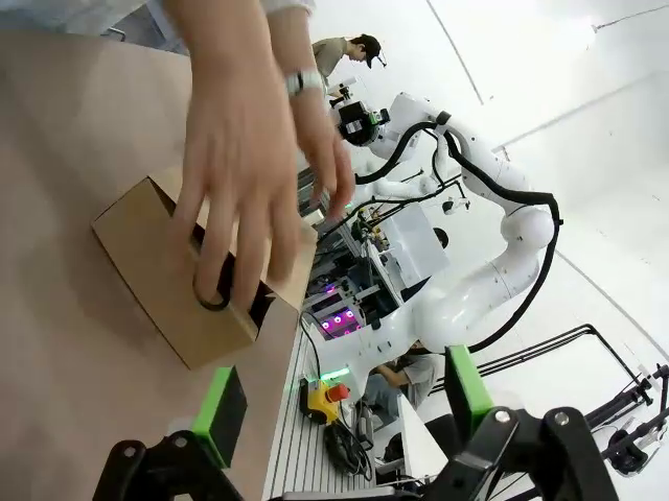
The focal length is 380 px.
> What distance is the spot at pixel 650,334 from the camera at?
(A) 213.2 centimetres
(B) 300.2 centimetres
(A) 213.2 centimetres
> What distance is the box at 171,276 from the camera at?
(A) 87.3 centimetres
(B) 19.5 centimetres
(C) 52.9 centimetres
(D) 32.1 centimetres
(D) 32.1 centimetres
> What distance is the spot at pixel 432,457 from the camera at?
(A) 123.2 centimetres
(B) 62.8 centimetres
(A) 123.2 centimetres
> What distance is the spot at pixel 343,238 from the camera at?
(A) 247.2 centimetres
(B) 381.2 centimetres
(A) 247.2 centimetres
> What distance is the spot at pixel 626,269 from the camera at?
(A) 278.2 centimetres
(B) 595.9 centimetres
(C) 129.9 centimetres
(A) 278.2 centimetres
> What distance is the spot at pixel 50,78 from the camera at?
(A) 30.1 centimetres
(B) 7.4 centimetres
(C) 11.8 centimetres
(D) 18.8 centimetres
(A) 30.1 centimetres
